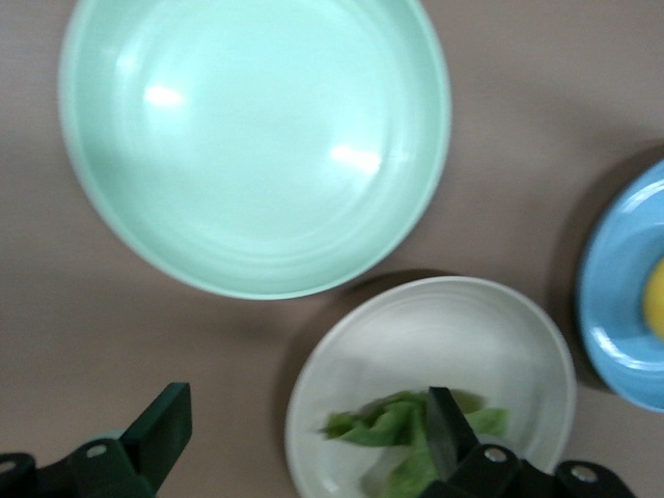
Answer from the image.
Which one's closer to the fingers, the blue plate @ (626, 249) or the mint-green plate @ (256, 142)? The mint-green plate
